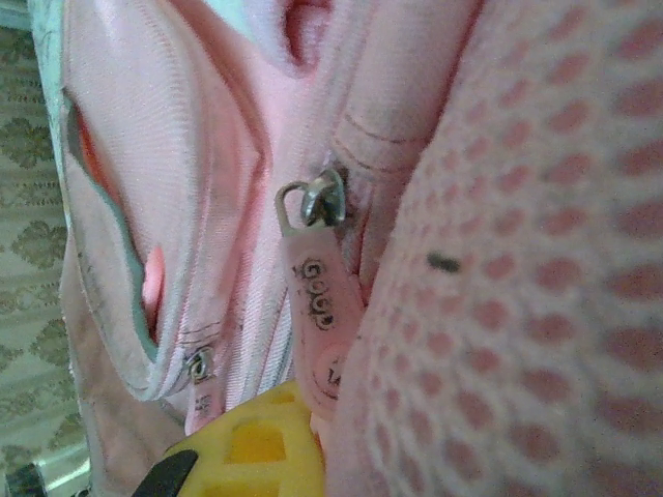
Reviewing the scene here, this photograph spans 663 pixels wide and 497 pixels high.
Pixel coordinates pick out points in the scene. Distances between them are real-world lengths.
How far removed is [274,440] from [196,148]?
3.68 inches

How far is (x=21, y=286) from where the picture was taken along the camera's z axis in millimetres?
541

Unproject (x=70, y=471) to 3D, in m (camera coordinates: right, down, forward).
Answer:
(-0.293, 0.249, 0.445)

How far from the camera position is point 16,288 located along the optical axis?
538 mm

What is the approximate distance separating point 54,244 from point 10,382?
0.623 feet

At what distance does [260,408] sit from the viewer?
7.7 centimetres

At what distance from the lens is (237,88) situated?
0.129m

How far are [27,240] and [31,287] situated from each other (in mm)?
64

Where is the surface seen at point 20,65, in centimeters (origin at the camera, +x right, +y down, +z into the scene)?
(-42.9, -24.9, 54.7)

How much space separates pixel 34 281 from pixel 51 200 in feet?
0.377

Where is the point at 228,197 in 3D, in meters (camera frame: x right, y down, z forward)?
(-0.035, -0.017, 0.133)

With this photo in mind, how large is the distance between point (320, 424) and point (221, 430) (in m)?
0.017

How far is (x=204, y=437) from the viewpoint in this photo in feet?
0.220

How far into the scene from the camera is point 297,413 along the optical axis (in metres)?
0.074

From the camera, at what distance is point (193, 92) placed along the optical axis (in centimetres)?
12.7

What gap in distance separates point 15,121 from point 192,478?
2.194 ft

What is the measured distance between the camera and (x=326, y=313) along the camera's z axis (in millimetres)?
77

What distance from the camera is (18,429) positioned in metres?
0.536
